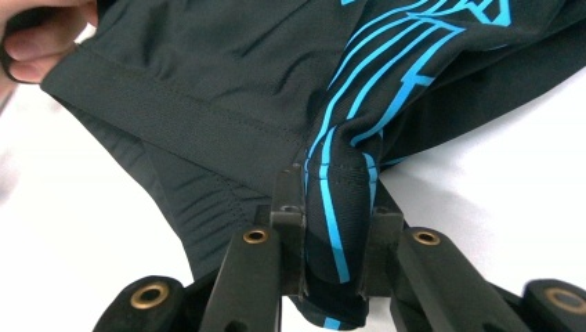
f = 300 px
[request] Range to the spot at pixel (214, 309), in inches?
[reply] about 2.0 inches
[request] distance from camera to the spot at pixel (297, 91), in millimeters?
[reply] about 119 millimeters
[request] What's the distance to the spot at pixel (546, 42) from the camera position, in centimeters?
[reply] about 8.5 centimeters
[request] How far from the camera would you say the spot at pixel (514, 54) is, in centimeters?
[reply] about 8.8 centimeters
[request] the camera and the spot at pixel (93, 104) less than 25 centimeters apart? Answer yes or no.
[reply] yes
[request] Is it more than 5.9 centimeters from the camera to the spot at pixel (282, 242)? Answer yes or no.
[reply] yes
